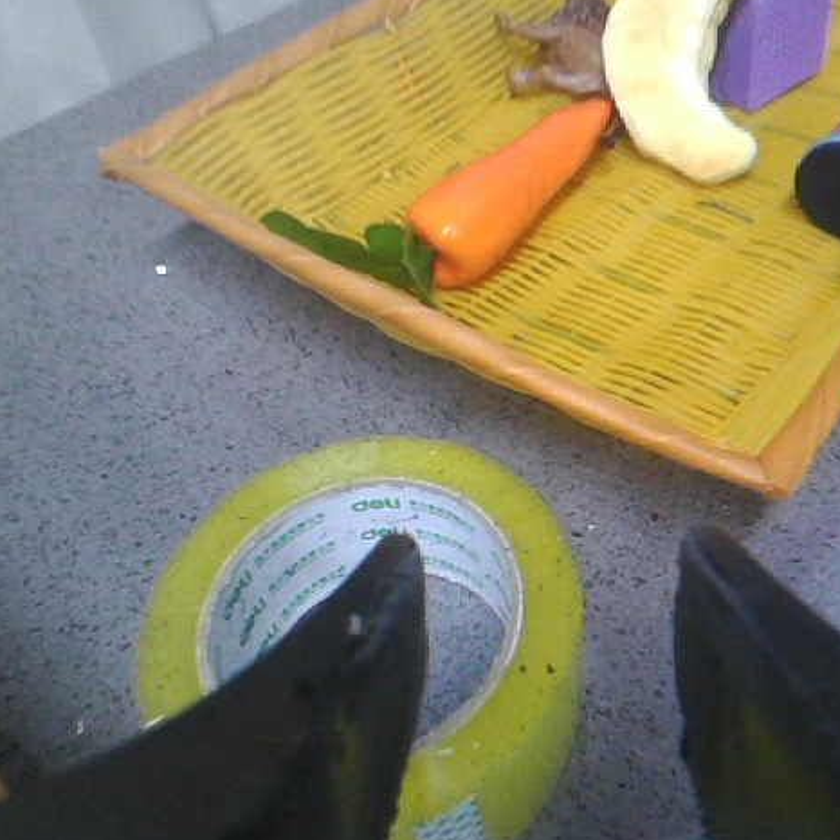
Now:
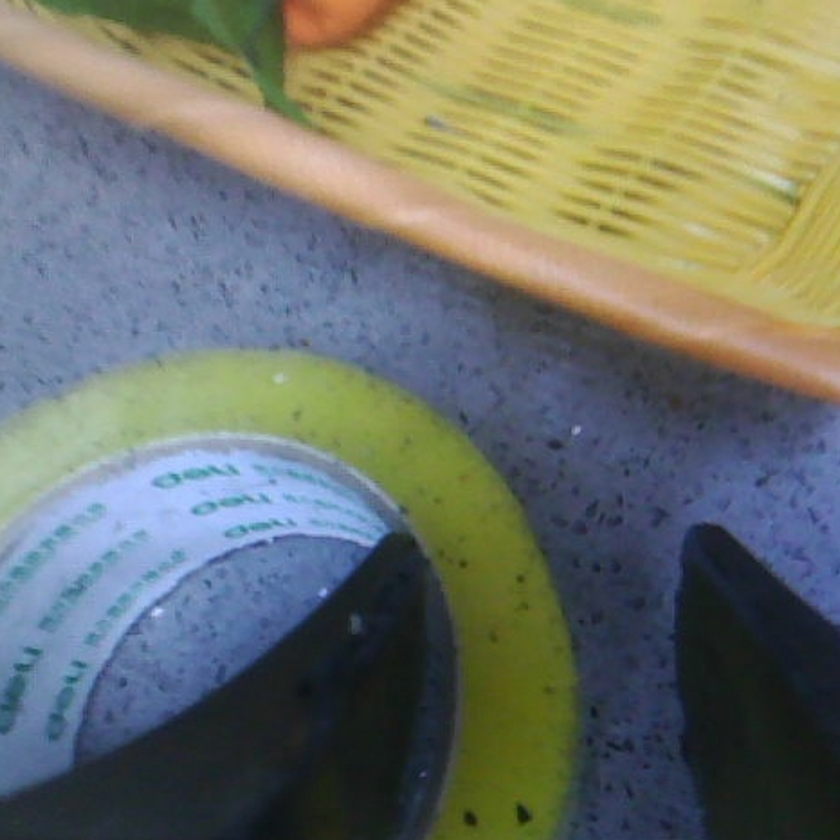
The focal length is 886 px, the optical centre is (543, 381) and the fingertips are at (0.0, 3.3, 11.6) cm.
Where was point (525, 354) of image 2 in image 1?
[562, 479]
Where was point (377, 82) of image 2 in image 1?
[484, 311]
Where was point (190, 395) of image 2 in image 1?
[382, 456]
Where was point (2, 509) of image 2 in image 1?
[277, 505]
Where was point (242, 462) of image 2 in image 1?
[405, 497]
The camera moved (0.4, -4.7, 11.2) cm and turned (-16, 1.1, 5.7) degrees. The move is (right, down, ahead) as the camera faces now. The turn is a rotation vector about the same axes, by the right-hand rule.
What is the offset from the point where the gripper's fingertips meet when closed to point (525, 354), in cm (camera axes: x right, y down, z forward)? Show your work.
Match in image 1: (562, 479)
Lens distortion: small
Without the rotation = (562, 479) rotated by (16, -1.1, -5.7) degrees = (542, 229)
Parallax in y = 229 - 354 = -125 px
Pixels from centre = 229 - 381 = -152 px
Depth = (focal length * move down - pixels from centre * move ahead) / parallax = (886 * (-4.7) - (-152) * 11.2) / (-125) = (-4164.2 - (-1702.4)) / (-125) = -2461.8 / (-125) = 19.7 cm
Right of the camera = (x - centre x) * depth / focal length = (525 - 543) * 19.7 / 886 = -0.4 cm
Down from the camera = (y - centre y) * depth / focal length = (354 - 381) * 19.7 / 886 = -0.6 cm
From the fingertips = (right, down, depth) - fingertips = (-0.4, -0.6, 19.7) - (0.0, 3.3, 11.6) = (-0.4, -3.9, 8.1) cm
Would the fingertips close on that exact spot? no
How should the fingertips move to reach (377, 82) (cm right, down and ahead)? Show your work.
Match in image 1: (484, 311)
Lens distortion: small
Without the rotation = (484, 311) rotated by (16, -1.1, -5.7) degrees = (443, 57)
Parallax in x = 443 - 377 = 66 px
Pixels from centre = 443 - 543 = -100 px
Depth = (focal length * move right - pixels from centre * move ahead) / parallax = (886 * 0.4 - (-100) * 11.2) / 66 = (354.4 - (-1120)) / 66 = 1474.4 / 66 = 22.3 cm
Right of the camera = (x - centre x) * depth / focal length = (377 - 543) * 22.3 / 886 = -4.2 cm
Down from the camera = (y - centre y) * depth / focal length = (82 - 381) * 22.3 / 886 = -7.5 cm
From the fingertips = (right, down, depth) - fingertips = (-4.2, -7.5, 22.3) - (0.0, 3.3, 11.6) = (-4.2, -10.8, 10.7) cm
Would the fingertips close on that exact spot? no
